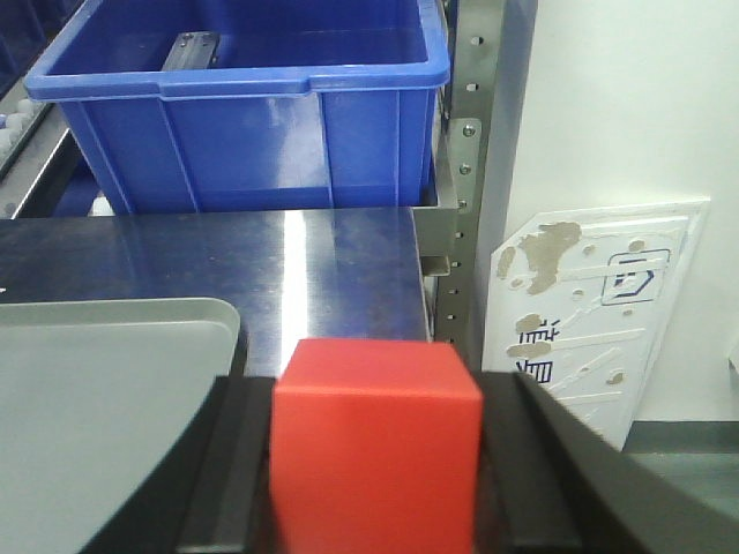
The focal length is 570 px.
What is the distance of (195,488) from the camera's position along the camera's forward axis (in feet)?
0.259

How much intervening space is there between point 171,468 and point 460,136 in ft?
2.090

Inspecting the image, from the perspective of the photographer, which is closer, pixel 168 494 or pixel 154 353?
pixel 168 494

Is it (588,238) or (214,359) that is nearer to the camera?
(214,359)

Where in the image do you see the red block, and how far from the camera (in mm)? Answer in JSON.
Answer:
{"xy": [375, 405], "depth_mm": 86}

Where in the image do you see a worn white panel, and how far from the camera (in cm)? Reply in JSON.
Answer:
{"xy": [589, 312], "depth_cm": 93.7}

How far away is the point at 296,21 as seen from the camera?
2.648ft

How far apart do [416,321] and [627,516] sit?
369mm

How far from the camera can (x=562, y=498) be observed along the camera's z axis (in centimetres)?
8.0

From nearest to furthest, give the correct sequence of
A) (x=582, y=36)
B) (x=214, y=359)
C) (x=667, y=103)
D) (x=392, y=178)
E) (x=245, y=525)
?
(x=245, y=525) → (x=214, y=359) → (x=392, y=178) → (x=582, y=36) → (x=667, y=103)

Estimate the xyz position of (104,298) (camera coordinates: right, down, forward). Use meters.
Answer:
(-0.216, 0.033, 0.468)

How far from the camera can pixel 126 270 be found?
1.628ft

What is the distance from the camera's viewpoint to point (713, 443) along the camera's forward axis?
122.4 centimetres

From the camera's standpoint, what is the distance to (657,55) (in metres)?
0.708

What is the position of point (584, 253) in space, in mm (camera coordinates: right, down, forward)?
(323, -6, 867)

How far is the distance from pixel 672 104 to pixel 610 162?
0.333 feet

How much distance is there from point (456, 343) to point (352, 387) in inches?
32.71

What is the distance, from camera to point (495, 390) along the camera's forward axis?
105 mm

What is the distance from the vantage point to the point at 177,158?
0.526 m
